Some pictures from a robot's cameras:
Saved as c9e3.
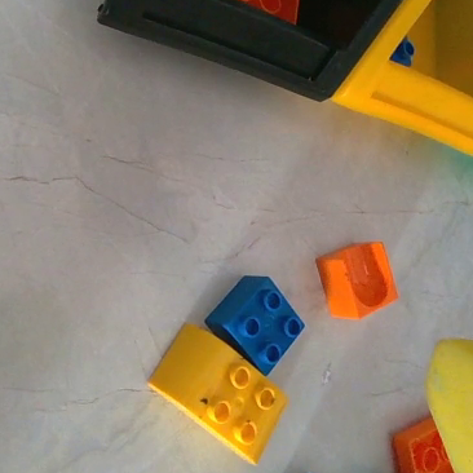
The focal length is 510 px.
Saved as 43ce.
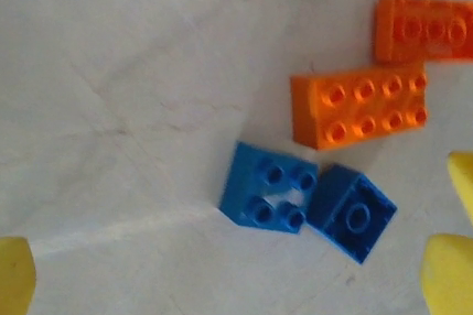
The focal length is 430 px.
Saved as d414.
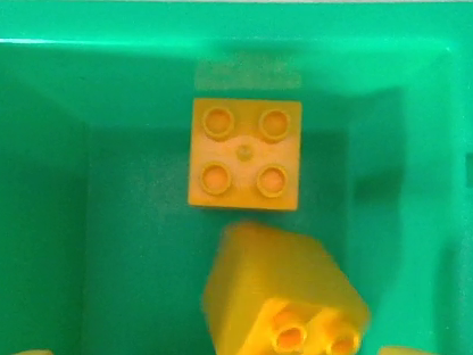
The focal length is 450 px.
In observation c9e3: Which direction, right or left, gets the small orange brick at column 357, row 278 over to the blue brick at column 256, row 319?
left
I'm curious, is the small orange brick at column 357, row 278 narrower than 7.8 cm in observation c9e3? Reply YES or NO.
YES
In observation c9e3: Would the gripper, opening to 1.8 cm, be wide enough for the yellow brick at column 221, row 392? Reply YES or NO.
NO
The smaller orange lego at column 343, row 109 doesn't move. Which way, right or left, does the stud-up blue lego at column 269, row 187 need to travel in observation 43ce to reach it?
right
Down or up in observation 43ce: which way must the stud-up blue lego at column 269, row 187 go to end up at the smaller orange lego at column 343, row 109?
up
